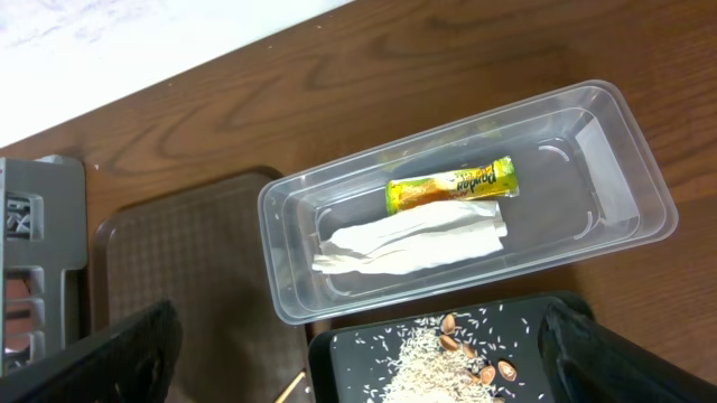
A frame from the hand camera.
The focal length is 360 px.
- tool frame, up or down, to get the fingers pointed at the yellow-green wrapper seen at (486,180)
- down
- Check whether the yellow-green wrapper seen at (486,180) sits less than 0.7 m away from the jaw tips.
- yep
